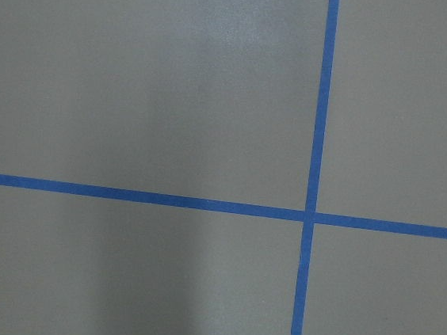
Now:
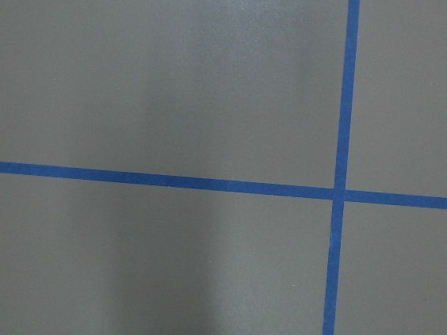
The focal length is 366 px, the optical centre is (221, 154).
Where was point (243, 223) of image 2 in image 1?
[219, 240]
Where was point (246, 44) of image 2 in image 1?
[230, 74]
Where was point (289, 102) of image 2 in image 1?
[267, 129]
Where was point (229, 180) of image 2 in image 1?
[208, 199]
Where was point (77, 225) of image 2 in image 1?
[61, 236]
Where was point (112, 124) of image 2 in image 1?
[100, 142]
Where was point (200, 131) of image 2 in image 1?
[182, 152]
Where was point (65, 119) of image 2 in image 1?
[55, 135]
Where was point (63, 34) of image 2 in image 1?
[59, 55]
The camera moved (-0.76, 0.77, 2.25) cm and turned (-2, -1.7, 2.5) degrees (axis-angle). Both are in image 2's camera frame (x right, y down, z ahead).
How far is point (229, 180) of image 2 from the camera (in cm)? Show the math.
Match in image 1: (208, 199)
Lens distortion: small
Without the rotation = (208, 199) rotated by (2, 1.7, -2.5) degrees = (221, 186)
Parallax in x = 221 - 229 = -8 px, too small to triangulate
Depth by eye ≈ 32.2 cm
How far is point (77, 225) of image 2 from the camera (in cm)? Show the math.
Match in image 1: (61, 236)
Lens distortion: small
Without the rotation = (61, 236) rotated by (2, 1.7, -2.5) degrees = (78, 228)
Parallax in y = 228 - 225 = 3 px, too small to triangulate
Depth by eye ≈ 32.5 cm
